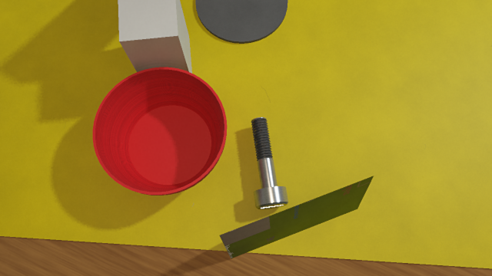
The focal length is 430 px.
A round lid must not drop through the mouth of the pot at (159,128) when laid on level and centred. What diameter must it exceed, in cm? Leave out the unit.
11.2
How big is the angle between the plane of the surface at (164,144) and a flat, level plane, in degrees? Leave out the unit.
0
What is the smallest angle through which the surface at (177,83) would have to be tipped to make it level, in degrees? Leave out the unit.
75
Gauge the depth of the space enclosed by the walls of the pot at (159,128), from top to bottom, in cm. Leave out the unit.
5.1
